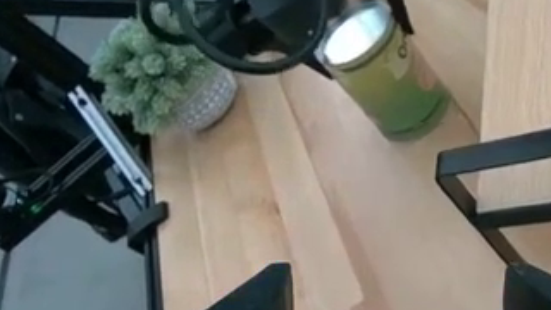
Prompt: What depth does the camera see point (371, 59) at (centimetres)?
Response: ~39.9 cm

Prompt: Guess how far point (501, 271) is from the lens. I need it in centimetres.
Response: ~34.3 cm

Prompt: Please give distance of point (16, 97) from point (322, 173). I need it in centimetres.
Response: ~101.9 cm

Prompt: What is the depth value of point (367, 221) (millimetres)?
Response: ~441 mm

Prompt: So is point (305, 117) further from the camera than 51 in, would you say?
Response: no

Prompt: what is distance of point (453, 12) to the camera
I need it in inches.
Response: ~20.3 in

